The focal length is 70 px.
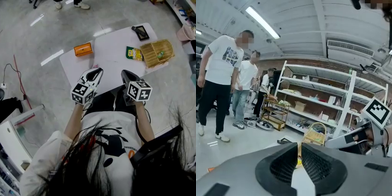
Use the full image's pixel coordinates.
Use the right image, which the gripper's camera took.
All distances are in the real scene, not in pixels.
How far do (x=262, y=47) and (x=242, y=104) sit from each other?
10.547 ft

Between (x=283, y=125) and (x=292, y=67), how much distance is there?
1807 millimetres

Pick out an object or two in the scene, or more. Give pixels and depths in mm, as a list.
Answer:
- brick wall [303,62]: 2709 mm

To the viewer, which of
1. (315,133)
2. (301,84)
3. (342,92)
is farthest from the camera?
(301,84)

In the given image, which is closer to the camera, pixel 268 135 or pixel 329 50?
pixel 268 135

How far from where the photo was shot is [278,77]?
8.612ft

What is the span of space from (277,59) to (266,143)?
11.457 feet

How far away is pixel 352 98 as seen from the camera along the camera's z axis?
176.2 cm

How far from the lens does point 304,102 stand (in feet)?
8.073

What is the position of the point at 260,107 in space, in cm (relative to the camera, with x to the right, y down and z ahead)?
(-94.8, 25.0, 196.4)

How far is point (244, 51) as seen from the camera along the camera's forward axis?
133.20 inches

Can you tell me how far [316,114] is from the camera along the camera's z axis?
224.5cm

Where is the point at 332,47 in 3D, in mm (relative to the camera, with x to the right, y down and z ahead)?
(1068, -1489, 1741)

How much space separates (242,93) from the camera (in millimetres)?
1404

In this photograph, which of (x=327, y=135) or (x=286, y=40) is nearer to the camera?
(x=327, y=135)

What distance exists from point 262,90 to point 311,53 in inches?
95.27

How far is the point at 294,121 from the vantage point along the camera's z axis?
84.94 inches

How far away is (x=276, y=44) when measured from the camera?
2.772 metres
